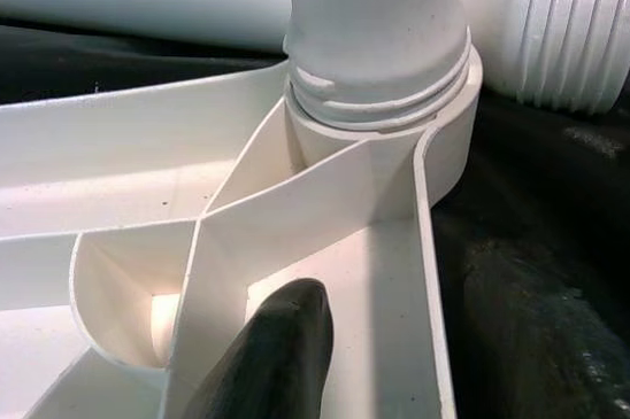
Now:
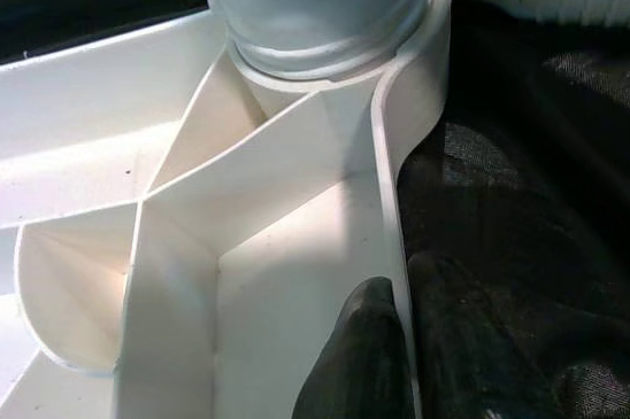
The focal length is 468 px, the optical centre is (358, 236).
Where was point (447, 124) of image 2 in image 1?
[464, 185]
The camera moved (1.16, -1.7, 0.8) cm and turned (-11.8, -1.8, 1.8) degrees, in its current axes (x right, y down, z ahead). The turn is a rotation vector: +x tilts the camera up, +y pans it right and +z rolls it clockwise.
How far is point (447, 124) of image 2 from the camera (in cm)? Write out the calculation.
In image 1: (464, 185)
Lens distortion: small
Corrected for the turn = (464, 185) rotated by (11.8, 1.8, -1.8) degrees = (482, 79)
Shift in y = 79 - 124 = -45 px
Pixels from centre = 79 - 236 = -157 px
Depth = (focal length * move down - pixels from centre * move ahead) / shift = (468 * (-1.7) - (-157) * 0.8) / (-45) = (-795.6 - (-125.6)) / (-45) = -670 / (-45) = 14.9 cm
